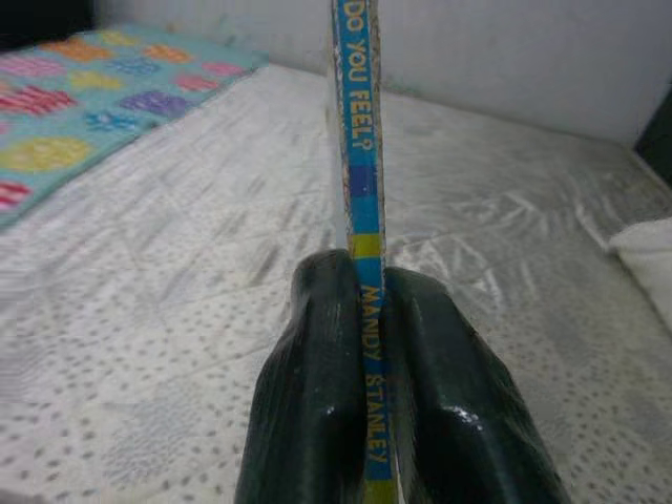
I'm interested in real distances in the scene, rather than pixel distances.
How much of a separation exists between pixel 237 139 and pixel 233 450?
653 mm

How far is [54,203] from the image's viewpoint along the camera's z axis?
0.60m

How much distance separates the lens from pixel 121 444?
1.185ft

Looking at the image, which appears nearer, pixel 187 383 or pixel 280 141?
pixel 187 383

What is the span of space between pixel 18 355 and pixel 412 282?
47.3cm

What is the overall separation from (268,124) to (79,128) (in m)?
0.37

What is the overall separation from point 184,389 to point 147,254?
21.6 centimetres

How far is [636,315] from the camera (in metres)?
0.66

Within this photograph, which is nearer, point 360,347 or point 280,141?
point 360,347

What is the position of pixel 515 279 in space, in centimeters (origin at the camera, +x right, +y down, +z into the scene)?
(27.0, 4.1, 66.4)

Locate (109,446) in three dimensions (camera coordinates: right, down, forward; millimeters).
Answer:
(-196, 163, 359)

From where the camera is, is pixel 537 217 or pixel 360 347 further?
pixel 537 217

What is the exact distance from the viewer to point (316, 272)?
3.30 inches

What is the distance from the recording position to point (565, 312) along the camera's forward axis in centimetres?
62.4

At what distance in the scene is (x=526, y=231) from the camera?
2.604 ft

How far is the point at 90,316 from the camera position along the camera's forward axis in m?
0.46

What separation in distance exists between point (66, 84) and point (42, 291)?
0.66m

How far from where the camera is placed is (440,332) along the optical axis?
69 mm

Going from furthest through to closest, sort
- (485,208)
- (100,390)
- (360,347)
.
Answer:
(485,208) > (100,390) > (360,347)

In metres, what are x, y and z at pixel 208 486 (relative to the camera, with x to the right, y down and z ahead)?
(-0.109, 0.191, 0.347)

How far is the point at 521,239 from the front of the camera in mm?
768

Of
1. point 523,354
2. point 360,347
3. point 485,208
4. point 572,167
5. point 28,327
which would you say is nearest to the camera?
point 360,347

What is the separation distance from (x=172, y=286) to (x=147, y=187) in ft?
0.79
